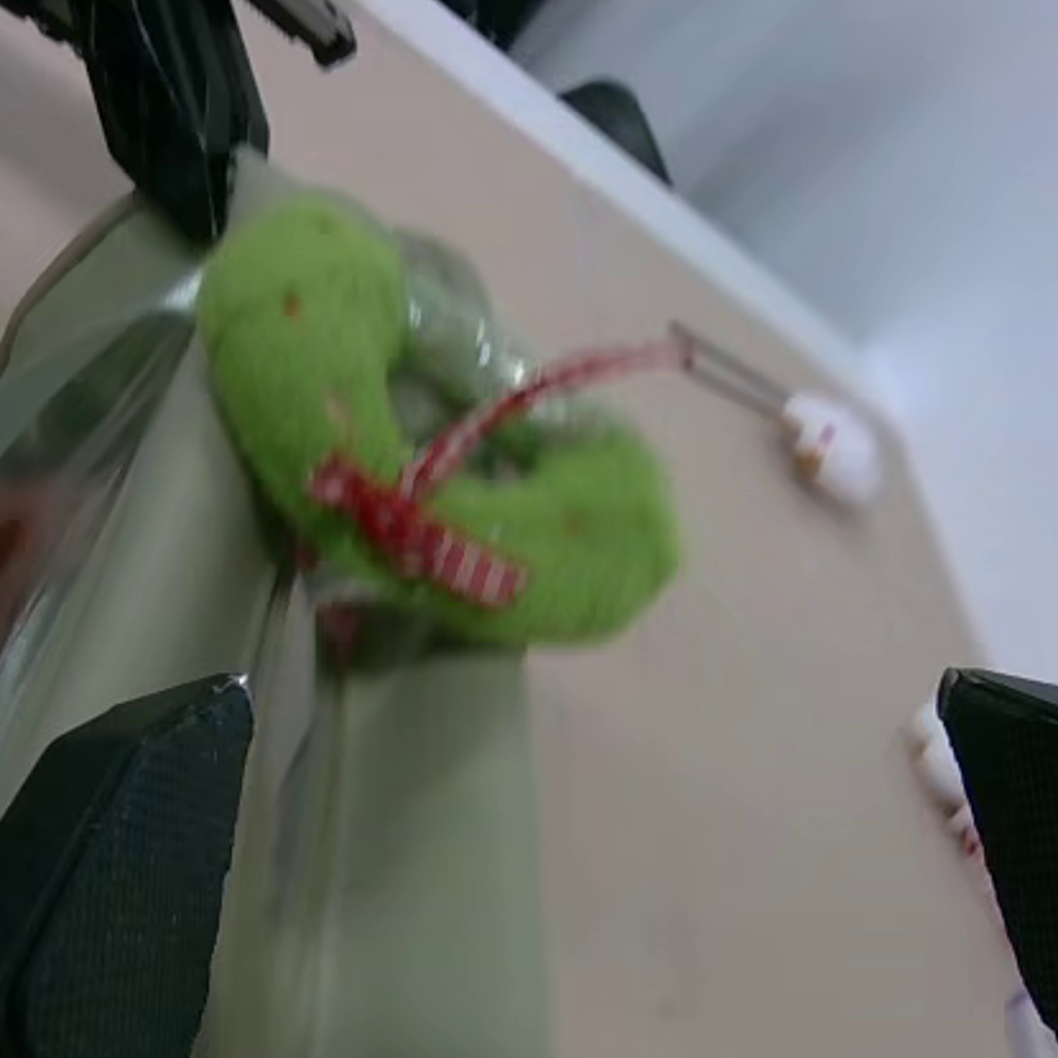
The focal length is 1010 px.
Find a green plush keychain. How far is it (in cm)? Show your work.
Position in the image: (557, 544)
Opposite edges: (199, 318), (678, 563)
Span in pixels = √((678 - 199)² + (563 - 318)²) = 538 px
Physical span ≈ 7.9 cm
Distance from the camera = focal length × physical span / span in pixels = 1010 × 7.9 / 538 = 14.8 cm
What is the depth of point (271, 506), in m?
0.151
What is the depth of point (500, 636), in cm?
14.7
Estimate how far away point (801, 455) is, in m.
0.656
